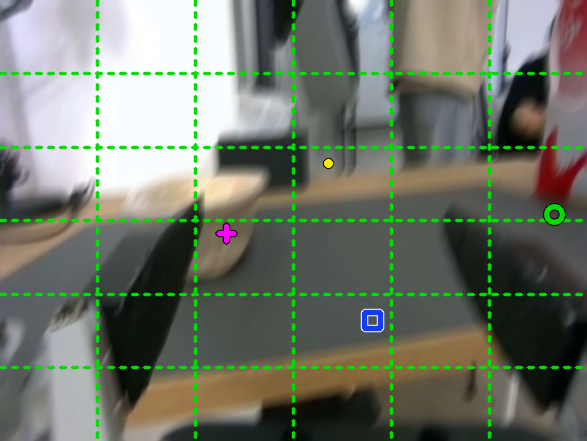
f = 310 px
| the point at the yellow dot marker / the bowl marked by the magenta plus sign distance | 109.7 inches |
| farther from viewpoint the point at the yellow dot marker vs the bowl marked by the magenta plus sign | the point at the yellow dot marker |
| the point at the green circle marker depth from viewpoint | 17.7 inches |
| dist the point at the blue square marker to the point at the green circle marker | 14.5 inches |
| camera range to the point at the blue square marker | 10.7 inches |
